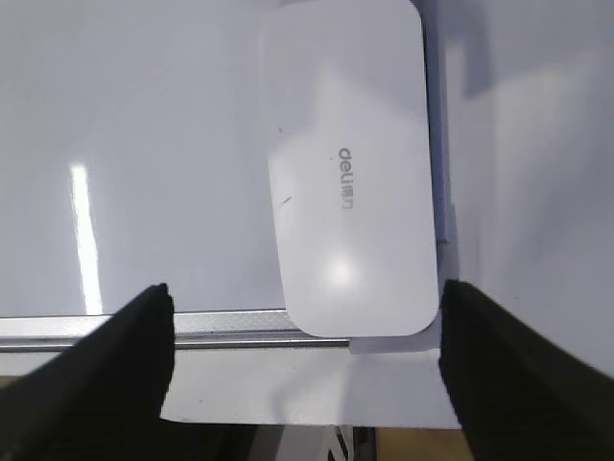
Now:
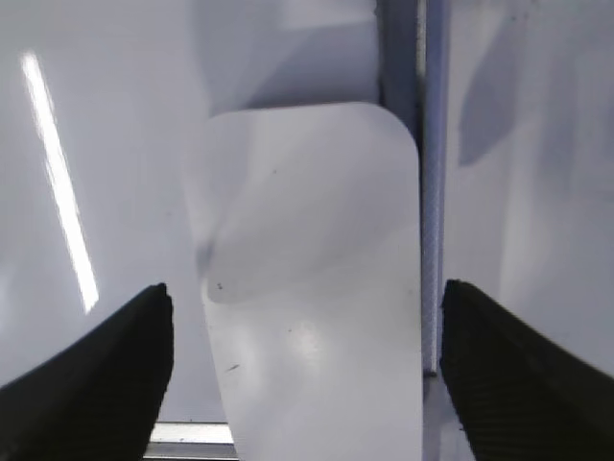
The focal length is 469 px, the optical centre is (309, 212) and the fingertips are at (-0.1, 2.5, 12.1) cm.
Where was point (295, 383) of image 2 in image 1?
[335, 207]
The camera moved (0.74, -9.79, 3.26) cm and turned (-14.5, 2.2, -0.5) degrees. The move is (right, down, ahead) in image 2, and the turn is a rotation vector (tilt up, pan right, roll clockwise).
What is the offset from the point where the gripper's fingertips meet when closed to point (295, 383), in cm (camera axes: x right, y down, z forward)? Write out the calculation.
Same point in image 1: (335, 207)
Lens distortion: small
Without the rotation = (335, 207) rotated by (14.5, -2.2, 0.5) degrees = (318, 86)
Shift in y = 86 - 383 = -297 px
Pixels from centre = 86 - 212 = -126 px
Depth = (focal length * move down - pixels from centre * move ahead) / shift = (469 * (-9.79) - (-126) * 3.26) / (-297) = (-4591.51 - (-410.76)) / (-297) = -4180.75 / (-297) = 14.1 cm
Right of the camera = (x - centre x) * depth / focal length = (295 - 309) * 14.1 / 469 = -0.4 cm
Down from the camera = (y - centre y) * depth / focal length = (383 - 212) * 14.1 / 469 = 5.1 cm
From the fingertips = (right, down, depth) - fingertips = (-0.4, 5.1, 14.1) - (-0.1, 2.5, 12.1) = (-0.3, 2.6, 2.0) cm
Would the fingertips close on that exact spot? no
